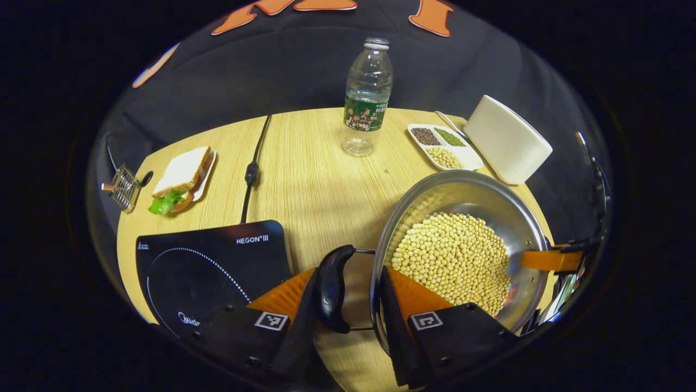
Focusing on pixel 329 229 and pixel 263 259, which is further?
pixel 329 229

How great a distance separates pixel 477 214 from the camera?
217 mm

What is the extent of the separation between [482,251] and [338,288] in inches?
8.79

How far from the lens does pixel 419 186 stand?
169 millimetres

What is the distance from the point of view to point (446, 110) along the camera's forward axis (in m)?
0.515

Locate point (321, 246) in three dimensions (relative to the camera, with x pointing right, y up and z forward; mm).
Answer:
(-29, -63, 186)

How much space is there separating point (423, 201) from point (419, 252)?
71mm

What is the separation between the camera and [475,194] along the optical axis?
20.0 centimetres

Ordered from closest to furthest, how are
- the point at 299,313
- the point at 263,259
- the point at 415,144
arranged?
1. the point at 299,313
2. the point at 263,259
3. the point at 415,144

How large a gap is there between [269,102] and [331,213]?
37.7cm

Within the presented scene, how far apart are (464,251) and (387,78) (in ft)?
0.967

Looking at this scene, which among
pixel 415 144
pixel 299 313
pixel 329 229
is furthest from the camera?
pixel 415 144

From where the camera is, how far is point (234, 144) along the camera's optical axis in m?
0.287

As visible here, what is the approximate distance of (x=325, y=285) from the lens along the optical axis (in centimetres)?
11.4

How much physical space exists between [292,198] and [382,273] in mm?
157

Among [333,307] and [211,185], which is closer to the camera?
[333,307]

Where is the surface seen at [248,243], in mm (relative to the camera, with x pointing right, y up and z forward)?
(-95, -50, 139)

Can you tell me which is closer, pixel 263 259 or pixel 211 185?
pixel 263 259

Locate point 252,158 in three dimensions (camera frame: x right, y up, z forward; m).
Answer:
(-0.169, 0.080, 0.265)

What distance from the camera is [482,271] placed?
0.564 ft

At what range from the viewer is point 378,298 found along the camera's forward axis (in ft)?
0.350

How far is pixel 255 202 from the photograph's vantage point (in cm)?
21.3

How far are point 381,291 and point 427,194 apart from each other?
0.432ft
